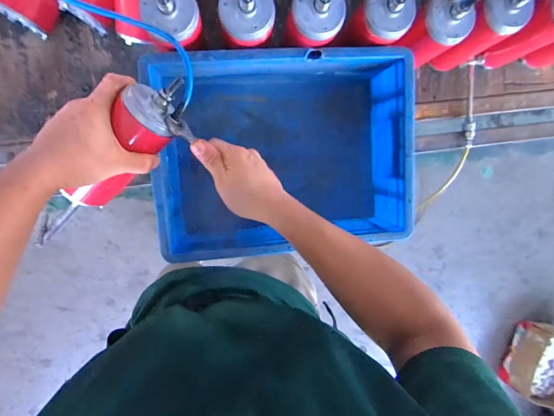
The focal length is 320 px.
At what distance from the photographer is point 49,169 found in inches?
12.73

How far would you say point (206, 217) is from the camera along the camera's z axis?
23.13 inches

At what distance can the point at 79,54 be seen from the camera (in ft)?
1.85

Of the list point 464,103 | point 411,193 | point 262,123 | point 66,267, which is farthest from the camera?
point 66,267

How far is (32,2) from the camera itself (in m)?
0.49

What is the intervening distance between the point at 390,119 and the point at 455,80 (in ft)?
0.78

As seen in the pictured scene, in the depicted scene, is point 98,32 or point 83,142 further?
point 98,32

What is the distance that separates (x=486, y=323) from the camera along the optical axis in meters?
1.61

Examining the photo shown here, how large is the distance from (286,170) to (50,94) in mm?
436

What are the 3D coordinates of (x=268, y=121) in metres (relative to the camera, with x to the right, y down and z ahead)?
(-0.015, -0.159, 0.580)

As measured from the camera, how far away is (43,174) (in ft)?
1.05

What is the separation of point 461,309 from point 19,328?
2.04m

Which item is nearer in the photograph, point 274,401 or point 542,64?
point 274,401

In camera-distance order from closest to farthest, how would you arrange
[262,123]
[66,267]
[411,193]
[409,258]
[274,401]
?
[274,401], [411,193], [262,123], [66,267], [409,258]

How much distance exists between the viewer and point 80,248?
133.2 cm

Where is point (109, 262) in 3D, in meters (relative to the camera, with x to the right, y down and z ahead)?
(-0.713, 0.230, 1.347)

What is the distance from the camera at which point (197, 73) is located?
0.46m

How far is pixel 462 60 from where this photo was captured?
0.61m

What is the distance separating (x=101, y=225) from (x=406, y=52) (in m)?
1.32

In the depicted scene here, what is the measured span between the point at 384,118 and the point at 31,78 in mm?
616

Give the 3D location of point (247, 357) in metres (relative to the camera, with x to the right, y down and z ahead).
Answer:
(-0.028, 0.144, 0.307)

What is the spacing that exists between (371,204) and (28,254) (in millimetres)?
1368

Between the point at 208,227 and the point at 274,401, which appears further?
the point at 208,227
